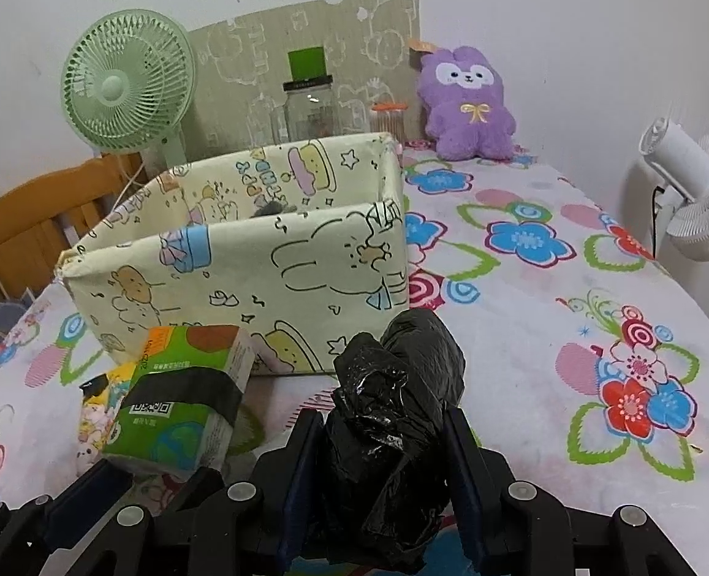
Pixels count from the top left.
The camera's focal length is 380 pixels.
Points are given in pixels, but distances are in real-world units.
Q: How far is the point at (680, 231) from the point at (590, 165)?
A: 23.3cm
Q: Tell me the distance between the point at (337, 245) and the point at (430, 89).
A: 47.7cm
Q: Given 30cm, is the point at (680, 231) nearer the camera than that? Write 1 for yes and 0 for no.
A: 0
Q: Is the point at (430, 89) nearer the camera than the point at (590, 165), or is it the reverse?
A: The point at (430, 89)
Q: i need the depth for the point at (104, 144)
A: 43.5cm
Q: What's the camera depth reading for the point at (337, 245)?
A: 15.3cm
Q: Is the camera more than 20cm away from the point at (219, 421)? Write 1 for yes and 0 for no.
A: 0
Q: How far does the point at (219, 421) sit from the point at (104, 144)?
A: 50.9cm
